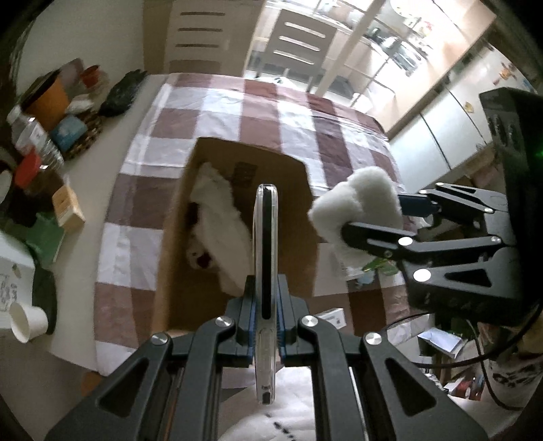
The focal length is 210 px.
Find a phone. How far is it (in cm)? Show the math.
Location: (264, 215)
Edges: (255, 294), (276, 294)
Size in the image = 276 - 255 = 21 px
True size: about 1.0 cm
Depth = focal length * true size / size in the image = 210 * 1.0 / 21 = 10.0 cm
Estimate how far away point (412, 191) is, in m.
1.343
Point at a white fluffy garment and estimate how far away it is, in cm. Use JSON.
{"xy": [366, 198], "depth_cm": 13.3}
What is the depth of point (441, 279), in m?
0.066
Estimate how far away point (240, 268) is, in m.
0.281
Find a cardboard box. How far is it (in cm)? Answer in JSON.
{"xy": [189, 297], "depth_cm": 30.1}
